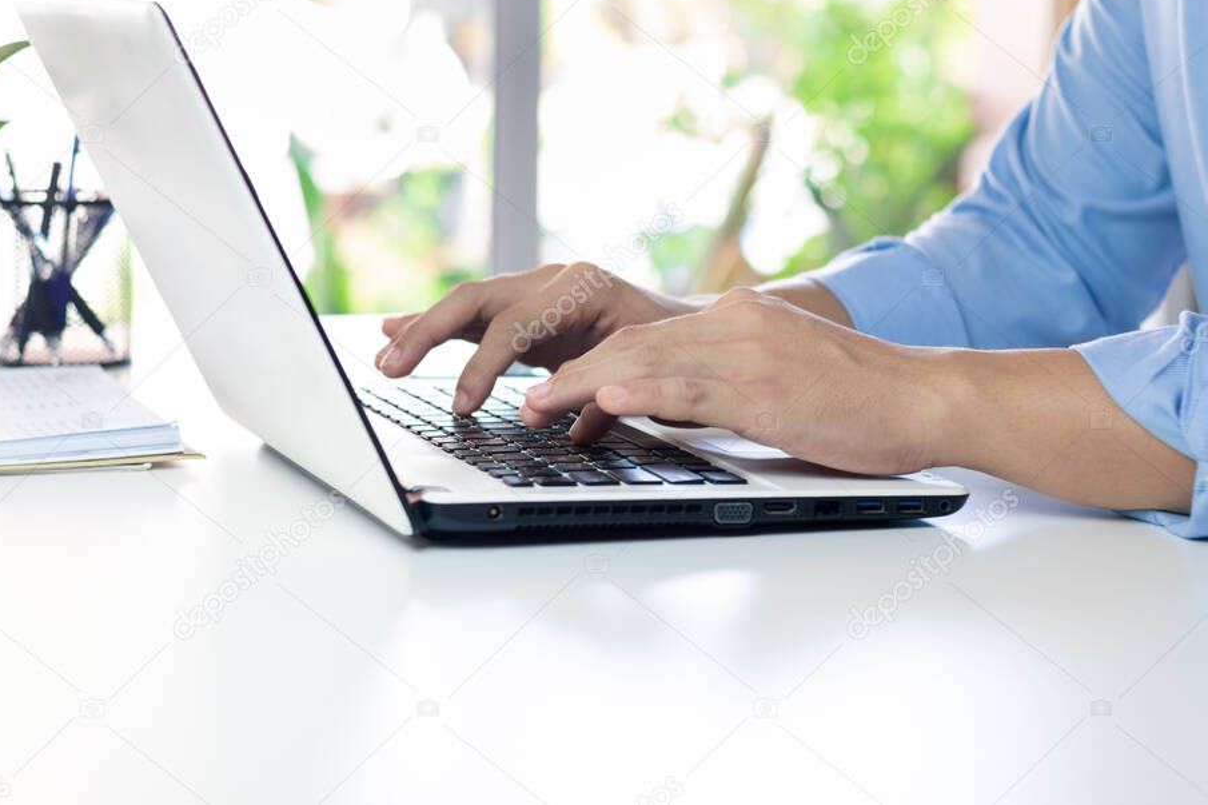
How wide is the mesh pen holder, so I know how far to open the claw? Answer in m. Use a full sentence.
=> Width-wise, the mesh pen holder comes in at 0.078 metres.
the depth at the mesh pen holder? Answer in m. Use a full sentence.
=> Seen from the camera, the mesh pen holder lies at a depth of 1.364 metres.
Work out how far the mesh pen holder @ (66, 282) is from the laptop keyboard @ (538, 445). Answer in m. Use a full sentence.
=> The direct distance between the mesh pen holder @ (66, 282) and the laptop keyboard @ (538, 445) works out to 0.441 metres.
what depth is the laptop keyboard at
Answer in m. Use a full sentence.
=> The laptop keyboard lies at roughly 1.036 metres from the camera.
